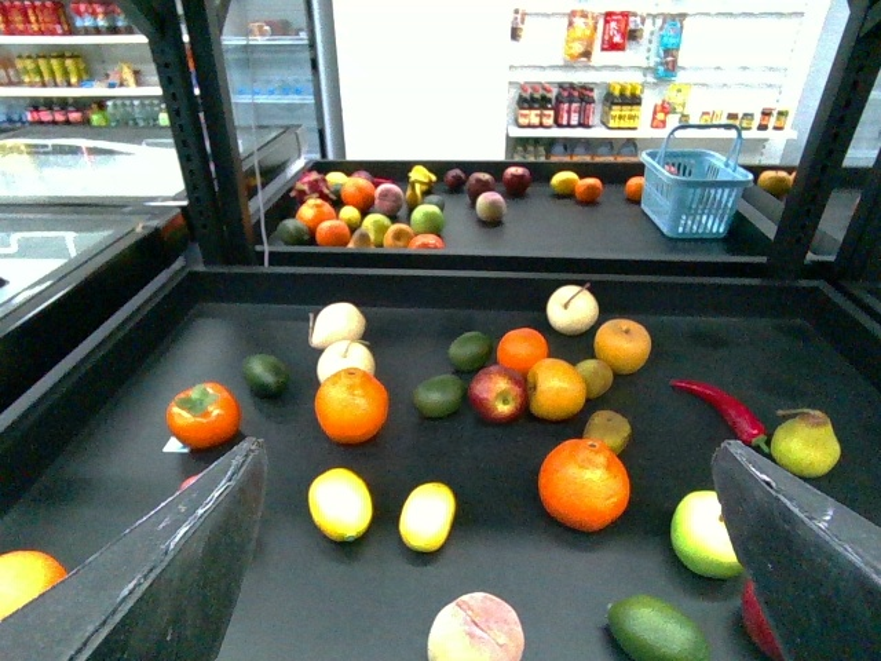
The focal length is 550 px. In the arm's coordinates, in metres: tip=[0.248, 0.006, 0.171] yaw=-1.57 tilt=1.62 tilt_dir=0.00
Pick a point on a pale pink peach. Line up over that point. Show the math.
Pale pink peach: pixel (475, 628)
Spot straight below the gripper: below the image
Error right in the image ≈ 0.011 m
Error up in the image ≈ 0.223 m
Image right, in the arm's axes = (cos(yaw), sin(yaw)) = (cos(-1.57), sin(-1.57)) = (0.001, -1.000)
Image up, in the arm's axes = (-sin(yaw), cos(yaw)) = (1.000, 0.001)
Move = error right · image right + error up · image up = 0.011 · (0.001, -1.000) + 0.223 · (1.000, 0.001) = (0.223, -0.011) m
New position = tip + move = (0.248, 0.006) + (0.223, -0.011) = (0.471, -0.005) m
Distance to move = √(0.223² + (-0.011)²) = 0.223 m
Lined up before moving (within 0.02 m)? 0.223 ≥ 0.02, so no
